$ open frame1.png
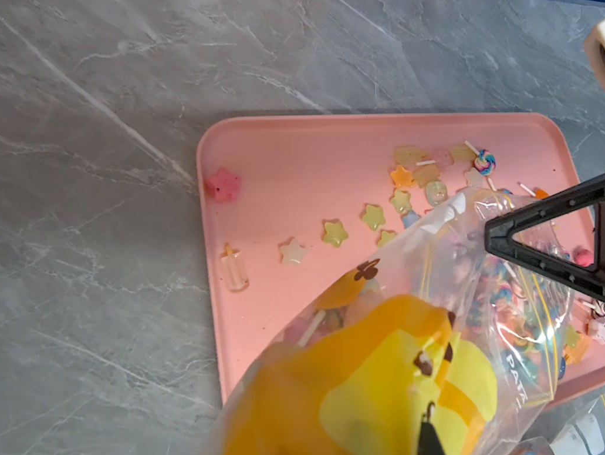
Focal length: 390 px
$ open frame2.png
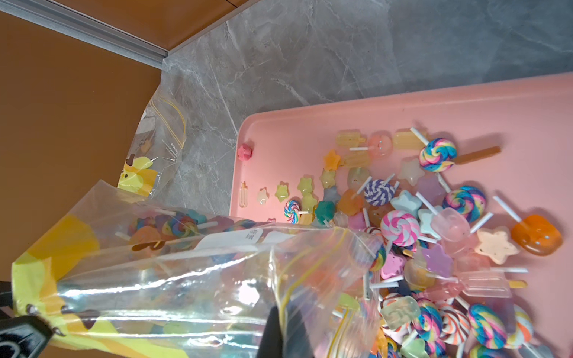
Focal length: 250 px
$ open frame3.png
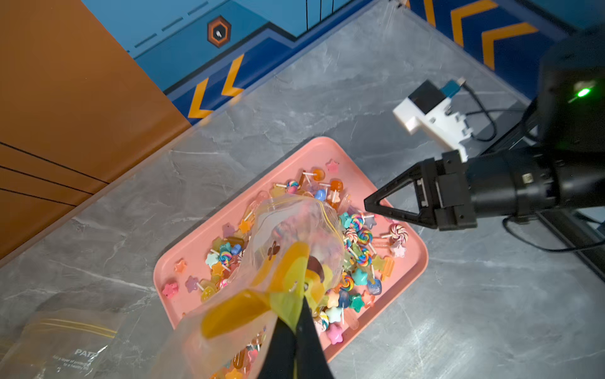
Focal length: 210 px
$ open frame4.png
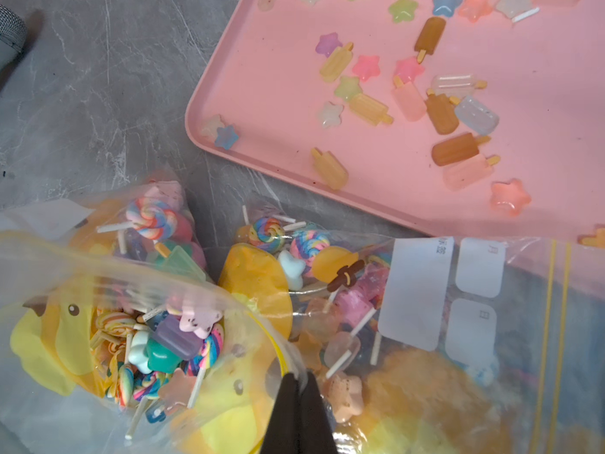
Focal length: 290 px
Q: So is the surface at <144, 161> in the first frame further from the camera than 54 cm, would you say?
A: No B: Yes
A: A
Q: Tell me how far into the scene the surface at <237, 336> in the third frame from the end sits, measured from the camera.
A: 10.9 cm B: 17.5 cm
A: A
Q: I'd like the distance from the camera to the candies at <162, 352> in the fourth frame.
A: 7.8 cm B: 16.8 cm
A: B
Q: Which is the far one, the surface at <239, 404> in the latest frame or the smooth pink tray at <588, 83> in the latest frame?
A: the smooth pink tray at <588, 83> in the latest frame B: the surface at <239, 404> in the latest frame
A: A
